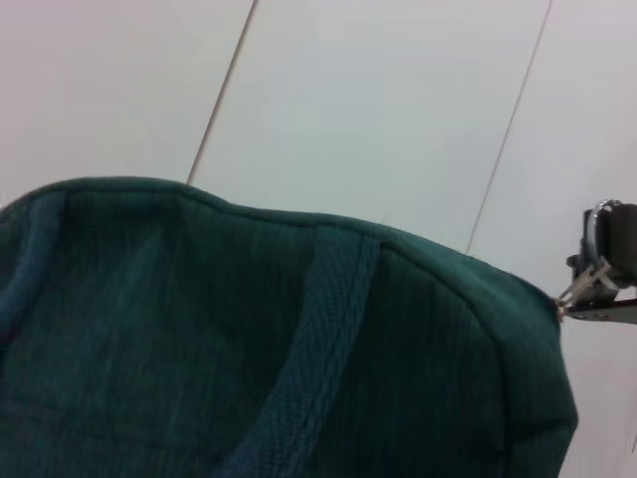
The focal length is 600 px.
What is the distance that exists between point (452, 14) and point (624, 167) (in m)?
0.45

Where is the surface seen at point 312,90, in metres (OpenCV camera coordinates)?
(0.000, -0.133, 0.532)

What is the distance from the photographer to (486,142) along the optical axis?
695 millimetres

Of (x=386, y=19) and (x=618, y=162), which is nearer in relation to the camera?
(x=386, y=19)

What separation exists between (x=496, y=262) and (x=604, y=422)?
1.558 ft

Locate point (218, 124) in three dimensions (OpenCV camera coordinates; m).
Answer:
(-0.074, -0.093, 0.482)

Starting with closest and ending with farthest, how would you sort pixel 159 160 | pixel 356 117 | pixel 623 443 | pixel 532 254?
1. pixel 159 160
2. pixel 356 117
3. pixel 532 254
4. pixel 623 443

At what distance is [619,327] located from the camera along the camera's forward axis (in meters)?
0.99

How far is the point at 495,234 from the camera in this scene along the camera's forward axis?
73.5cm

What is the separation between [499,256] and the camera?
749mm

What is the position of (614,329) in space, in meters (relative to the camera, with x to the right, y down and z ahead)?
(0.484, 0.140, 0.980)

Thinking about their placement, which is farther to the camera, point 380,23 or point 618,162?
point 618,162

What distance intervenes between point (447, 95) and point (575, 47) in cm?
25.5

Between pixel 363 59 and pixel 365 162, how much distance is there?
0.10m

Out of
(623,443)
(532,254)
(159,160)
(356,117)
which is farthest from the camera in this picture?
(623,443)

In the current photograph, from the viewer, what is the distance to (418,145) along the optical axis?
24.66 inches

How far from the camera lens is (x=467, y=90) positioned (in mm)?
661

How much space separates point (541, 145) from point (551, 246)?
0.467 feet

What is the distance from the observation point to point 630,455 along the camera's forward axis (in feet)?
3.69

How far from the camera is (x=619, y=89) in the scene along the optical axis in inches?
34.15

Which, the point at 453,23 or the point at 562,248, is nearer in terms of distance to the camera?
the point at 453,23

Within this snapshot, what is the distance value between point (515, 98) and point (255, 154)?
36.7cm

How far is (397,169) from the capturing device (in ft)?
2.01
